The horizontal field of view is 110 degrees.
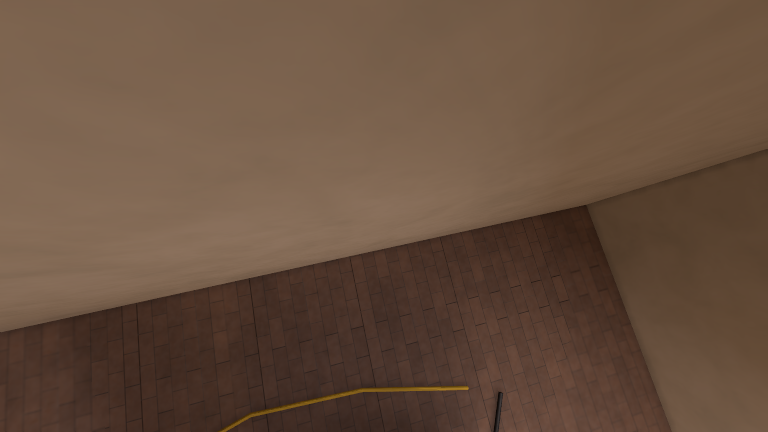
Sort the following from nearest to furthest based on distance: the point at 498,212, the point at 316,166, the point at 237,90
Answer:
the point at 237,90 < the point at 316,166 < the point at 498,212

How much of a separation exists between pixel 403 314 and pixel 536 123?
2025 millimetres

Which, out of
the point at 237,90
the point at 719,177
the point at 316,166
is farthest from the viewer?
the point at 719,177

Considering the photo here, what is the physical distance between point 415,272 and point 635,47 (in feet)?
6.950

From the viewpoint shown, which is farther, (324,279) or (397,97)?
(324,279)

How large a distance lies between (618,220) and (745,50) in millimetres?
2535

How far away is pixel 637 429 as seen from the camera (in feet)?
7.326

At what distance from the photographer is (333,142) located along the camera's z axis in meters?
0.349

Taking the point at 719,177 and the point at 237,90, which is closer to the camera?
the point at 237,90

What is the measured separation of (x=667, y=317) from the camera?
6.968 ft

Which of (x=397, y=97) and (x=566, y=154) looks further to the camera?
(x=566, y=154)

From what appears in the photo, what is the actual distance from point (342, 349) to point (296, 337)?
365 millimetres

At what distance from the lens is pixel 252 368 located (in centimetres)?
202.3

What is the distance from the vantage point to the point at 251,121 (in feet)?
0.890

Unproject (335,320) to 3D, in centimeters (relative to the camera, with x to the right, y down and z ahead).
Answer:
(-38.2, 82.4, 215.8)

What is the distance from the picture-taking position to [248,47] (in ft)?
0.628

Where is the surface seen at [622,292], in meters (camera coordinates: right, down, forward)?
(2.128, 0.683, 2.443)

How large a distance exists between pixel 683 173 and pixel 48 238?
9.341ft

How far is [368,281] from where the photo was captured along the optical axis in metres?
2.250

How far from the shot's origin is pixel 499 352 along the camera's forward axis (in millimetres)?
2243

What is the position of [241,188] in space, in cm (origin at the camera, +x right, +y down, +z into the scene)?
(-22.1, -4.3, 42.5)

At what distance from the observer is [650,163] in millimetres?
1081

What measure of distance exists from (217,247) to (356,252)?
4.291 ft
